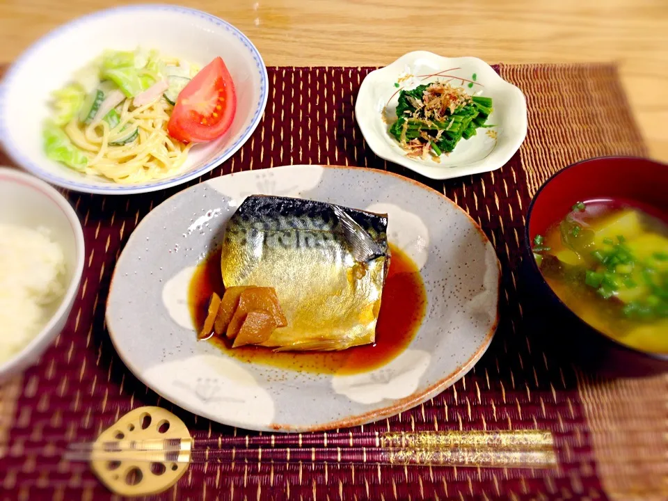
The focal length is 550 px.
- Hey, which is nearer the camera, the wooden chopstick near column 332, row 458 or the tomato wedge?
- The wooden chopstick is closer to the camera.
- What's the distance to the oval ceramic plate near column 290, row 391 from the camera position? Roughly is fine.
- Around 26 cm.
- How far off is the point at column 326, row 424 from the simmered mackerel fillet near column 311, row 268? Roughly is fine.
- Roughly 9 cm.
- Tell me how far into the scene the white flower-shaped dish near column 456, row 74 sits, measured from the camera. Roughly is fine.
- I'd estimate 39 cm.
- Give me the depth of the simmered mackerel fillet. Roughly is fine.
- 30 cm.
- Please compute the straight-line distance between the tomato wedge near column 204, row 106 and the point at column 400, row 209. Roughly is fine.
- Around 14 cm.
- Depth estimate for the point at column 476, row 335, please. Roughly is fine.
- Roughly 26 cm from the viewpoint.
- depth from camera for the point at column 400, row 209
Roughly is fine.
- It's 32 cm away.
